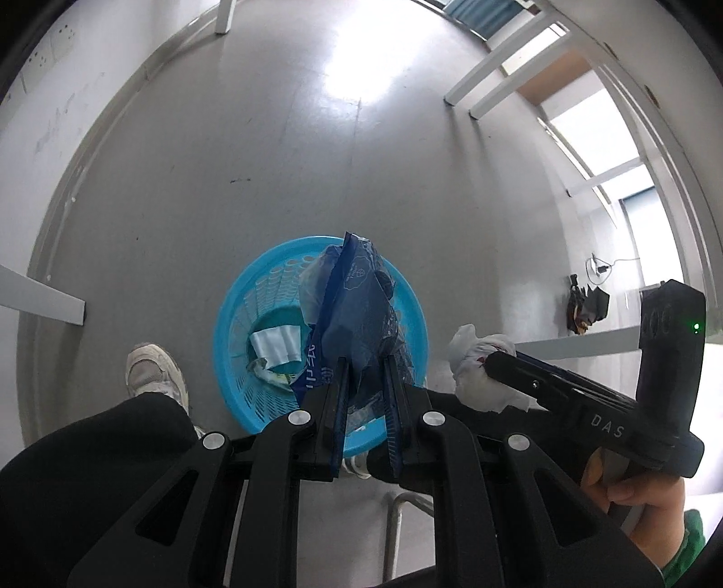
**What's the camera-distance offset of the spot at pixel (x=496, y=353) beyond the blue wrapper at (x=357, y=312) in cm? Answer in a sentence.**
The spot at pixel (x=496, y=353) sits 4.3 centimeters further back.

**is the blue basket at (x=409, y=316) behind the spot at pixel (x=492, y=256) depth-wise**
No.

**the depth at the spot at pixel (x=293, y=210) in cm? Tell me briefly.**
Close to 58.8 centimeters.

**Estimate depth: the spot at pixel (x=189, y=98). (Unit: cm) Tell me briefly.**
50.2 centimeters from the camera.

**Estimate depth: the spot at pixel (x=256, y=183). (Unit: cm) Answer in a sentence.**
It's about 56.0 centimeters away.

